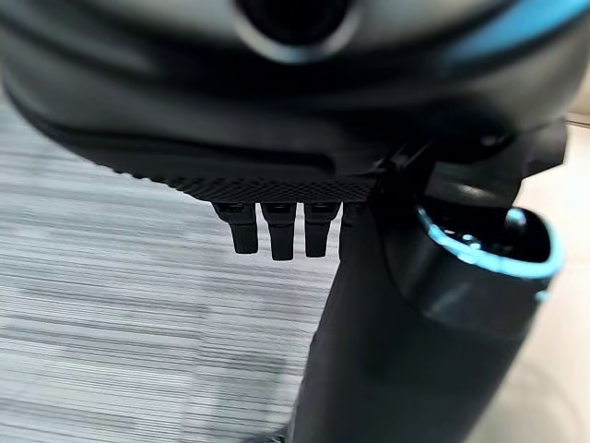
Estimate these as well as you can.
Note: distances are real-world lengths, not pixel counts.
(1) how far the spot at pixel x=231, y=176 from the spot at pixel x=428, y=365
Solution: I'd say 6.1 cm.
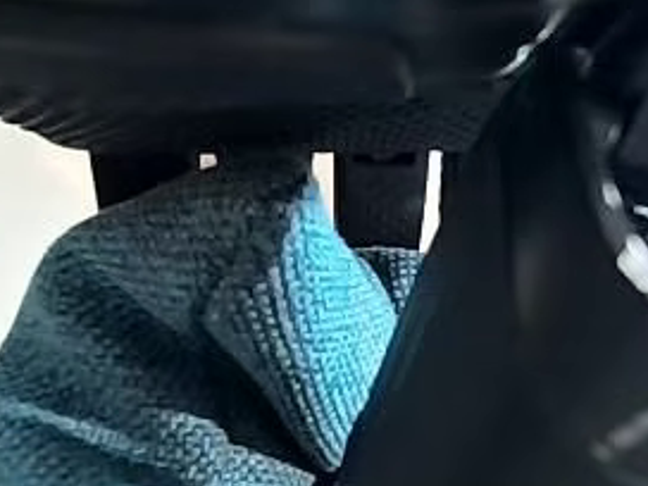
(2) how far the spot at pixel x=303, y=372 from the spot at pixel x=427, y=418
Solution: I'd say 1.4 cm.
